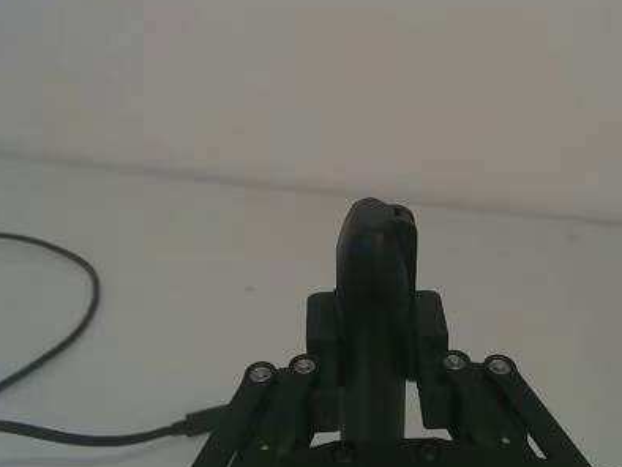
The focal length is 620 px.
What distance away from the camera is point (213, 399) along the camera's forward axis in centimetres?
34.9

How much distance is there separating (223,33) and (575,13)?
0.934 ft

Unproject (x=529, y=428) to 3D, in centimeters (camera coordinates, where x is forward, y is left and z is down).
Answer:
(12.6, -4.4, 3.9)

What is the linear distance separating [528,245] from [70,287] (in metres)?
0.325

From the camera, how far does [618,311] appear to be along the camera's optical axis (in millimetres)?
394

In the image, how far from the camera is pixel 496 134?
50.5cm

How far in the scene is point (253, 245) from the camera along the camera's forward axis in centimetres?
46.4

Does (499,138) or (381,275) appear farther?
(499,138)

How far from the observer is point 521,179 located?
1.697 ft

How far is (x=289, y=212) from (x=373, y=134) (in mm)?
105

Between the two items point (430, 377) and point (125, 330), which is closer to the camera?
point (430, 377)

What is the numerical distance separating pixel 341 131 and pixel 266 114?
0.231ft

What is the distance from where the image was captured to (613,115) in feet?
1.543

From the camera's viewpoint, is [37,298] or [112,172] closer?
[37,298]

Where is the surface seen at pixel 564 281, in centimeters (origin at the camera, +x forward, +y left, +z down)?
(42.1, -17.5, 3.3)

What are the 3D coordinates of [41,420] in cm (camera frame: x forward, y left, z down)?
(34.0, 14.0, 9.7)

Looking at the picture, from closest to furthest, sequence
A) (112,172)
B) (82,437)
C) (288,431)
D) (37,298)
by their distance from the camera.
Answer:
(288,431) → (82,437) → (37,298) → (112,172)

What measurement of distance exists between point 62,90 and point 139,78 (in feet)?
0.293

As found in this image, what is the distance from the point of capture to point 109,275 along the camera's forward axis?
440mm

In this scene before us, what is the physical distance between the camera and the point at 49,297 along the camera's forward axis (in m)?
0.421

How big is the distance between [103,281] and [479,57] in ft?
1.067

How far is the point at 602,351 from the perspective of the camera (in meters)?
0.367

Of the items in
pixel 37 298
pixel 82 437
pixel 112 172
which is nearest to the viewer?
pixel 82 437
